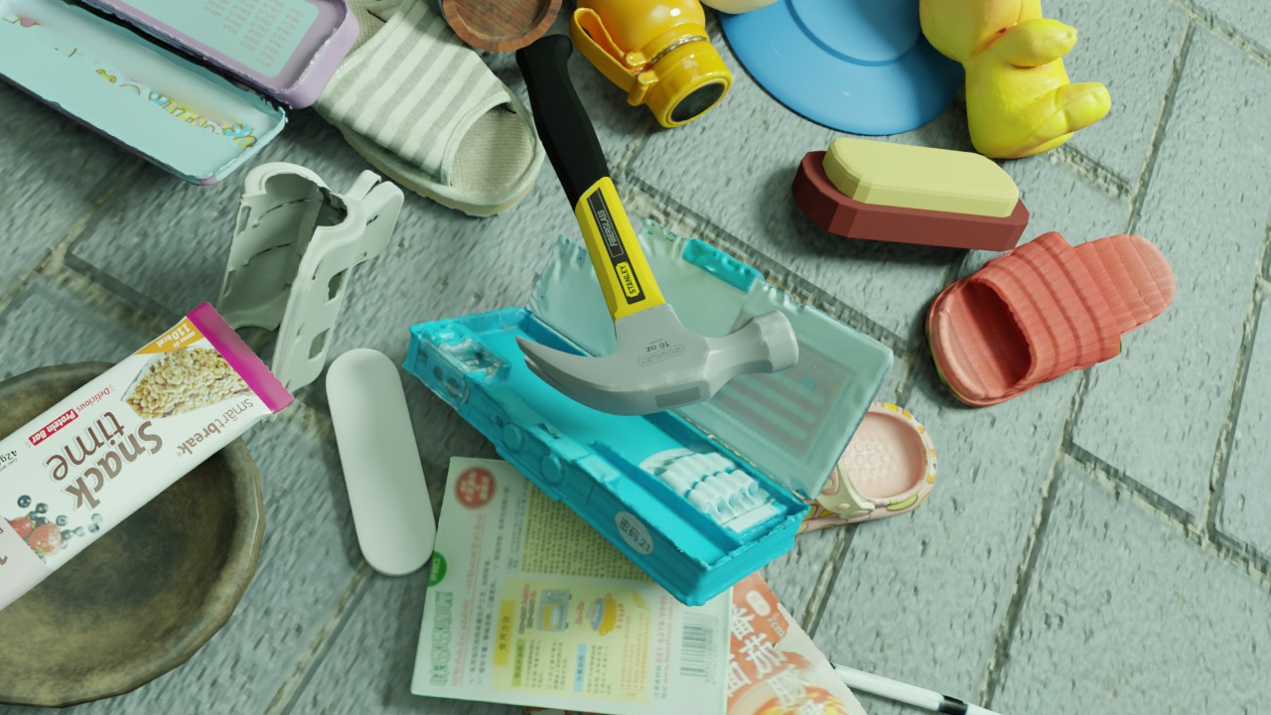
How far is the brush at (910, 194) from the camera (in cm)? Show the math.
Opposite edges: (792, 186), (1027, 210)
Physical span parallel to the image plane ≈ 17.1 cm
Span in pixels = √((1027 - 792)² + (210 - 186)²) = 236 px
Focal length ≈ 910 px
Distance = focal length · physical span / span in pixels = 910 · 17.1 / 236 = 65.9 cm
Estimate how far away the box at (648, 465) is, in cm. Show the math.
Opposite edges: (420, 322), (742, 579)
Physical span parallel to the image plane ≈ 22.6 cm
Span in pixels = √((742 - 420)² + (579 - 322)²) = 412 px
Distance = focal length · physical span / span in pixels = 910 · 22.6 / 412 = 49.9 cm
